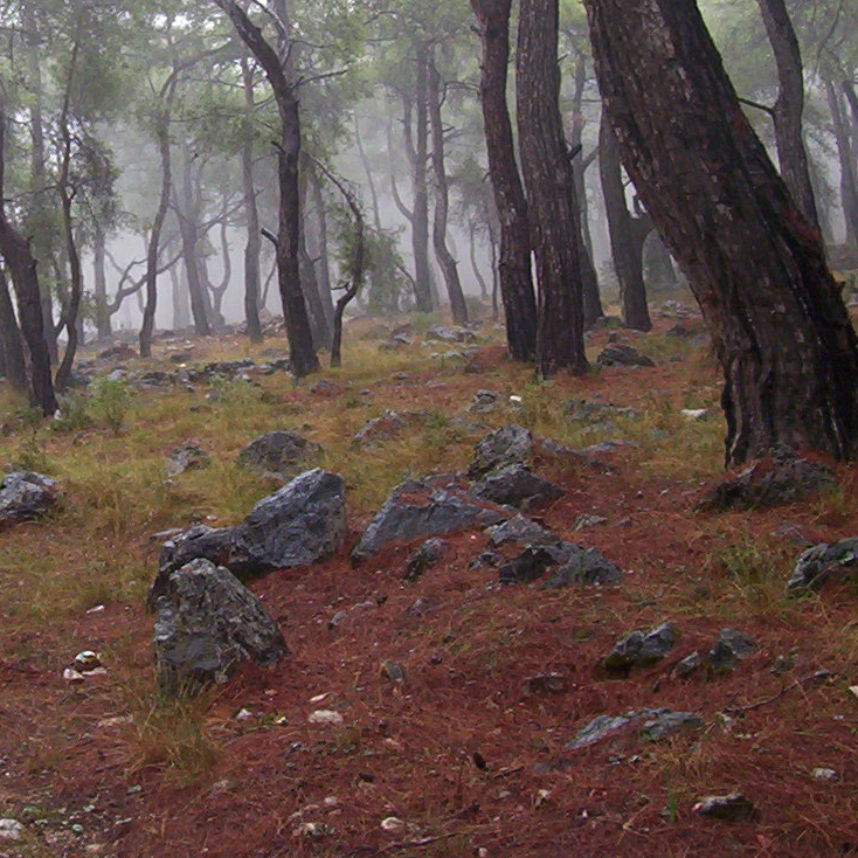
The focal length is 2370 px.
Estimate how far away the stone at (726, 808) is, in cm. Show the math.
Opposite edges: (693, 812), (752, 803)
Physical span ≈ 14.6 cm
Apparent span = √((752 - 693)² + (812 - 803)²) = 60 px
Depth = focal length · physical span / apparent span = 2370 · 14.6 / 60 = 576.7 cm
